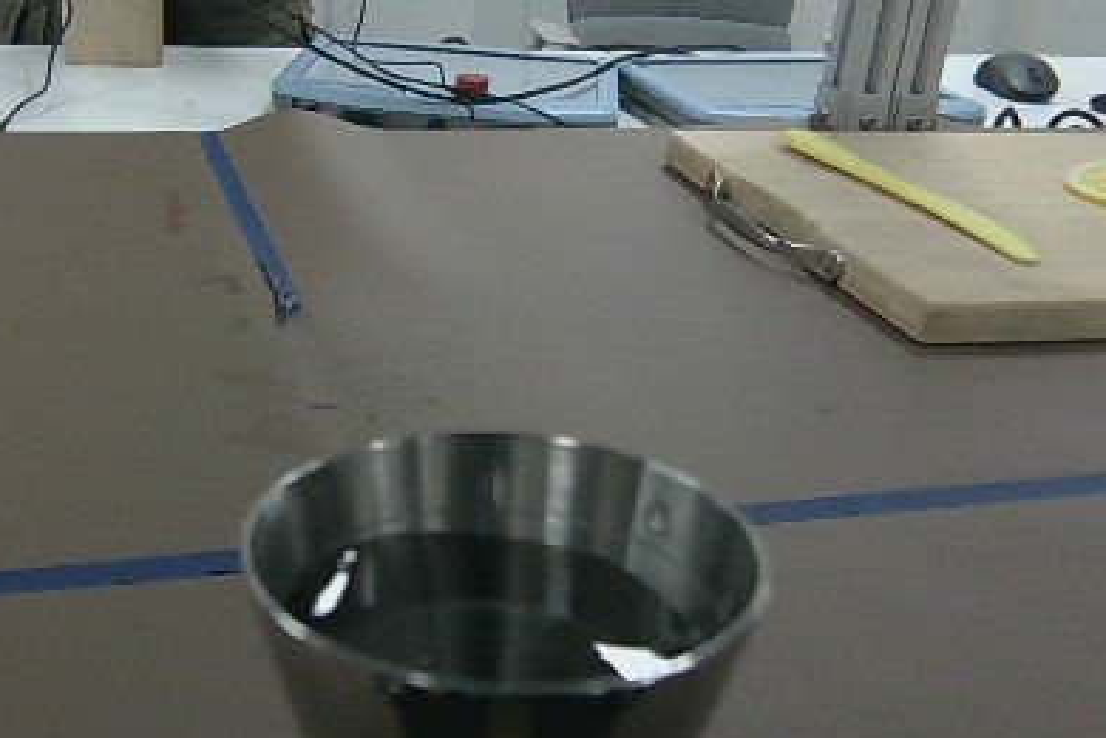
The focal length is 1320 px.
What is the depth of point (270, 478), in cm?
38.1
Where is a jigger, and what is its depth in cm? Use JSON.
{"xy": [506, 620], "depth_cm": 17.6}
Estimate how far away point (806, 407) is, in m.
0.45
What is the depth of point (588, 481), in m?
0.18
